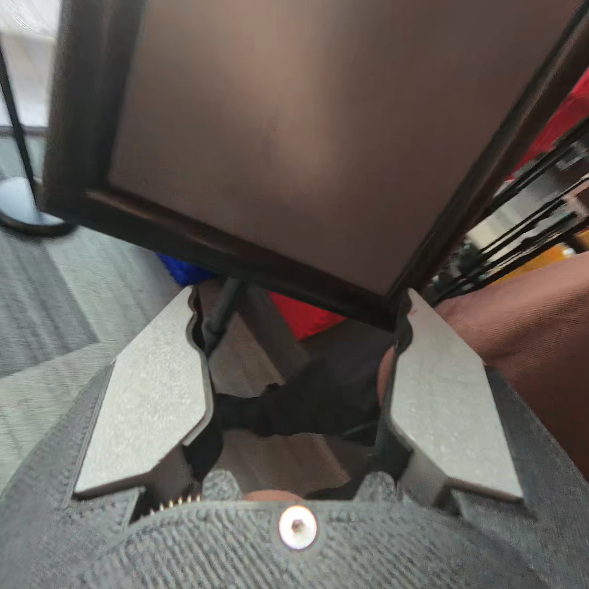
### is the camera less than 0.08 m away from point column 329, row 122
no

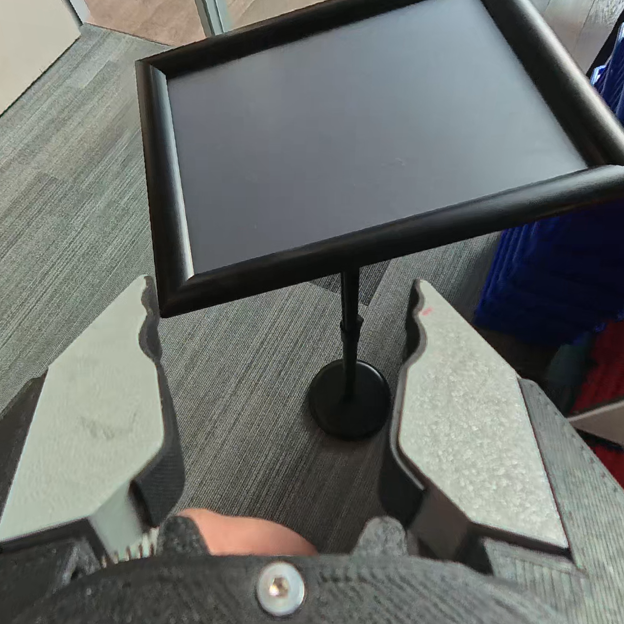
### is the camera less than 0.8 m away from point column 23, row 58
no

